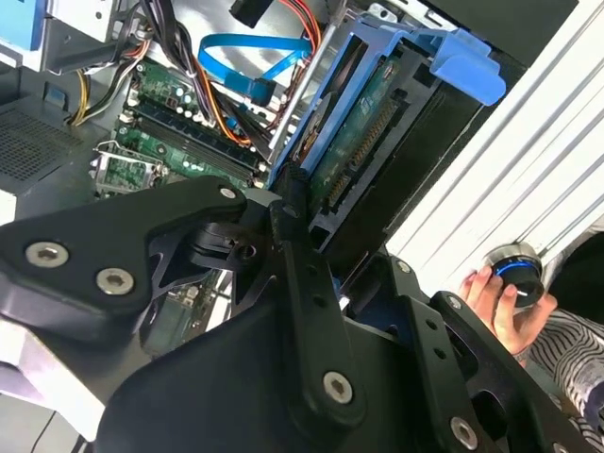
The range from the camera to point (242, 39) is 9.7 inches.
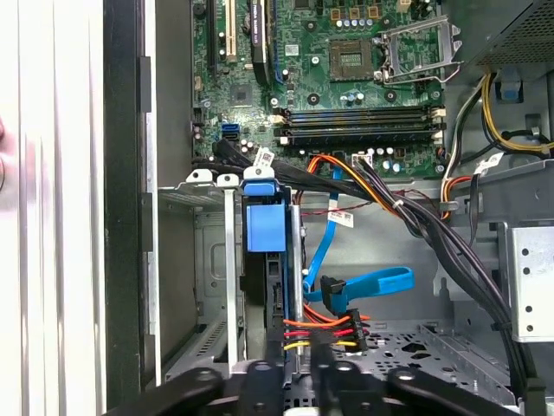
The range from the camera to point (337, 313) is 8.4 inches.
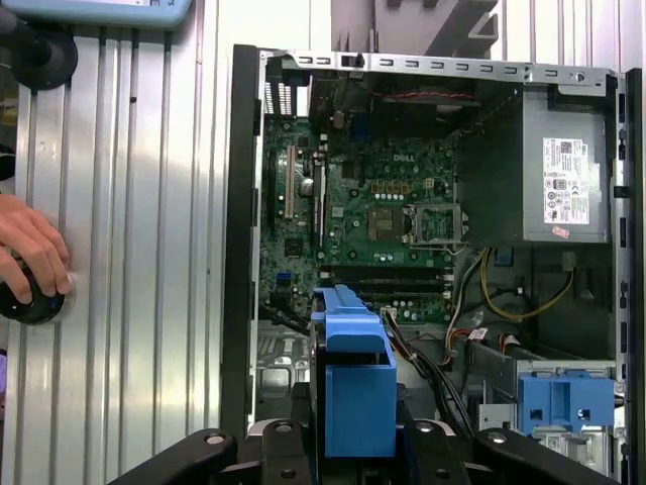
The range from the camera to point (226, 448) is 4.1 inches.
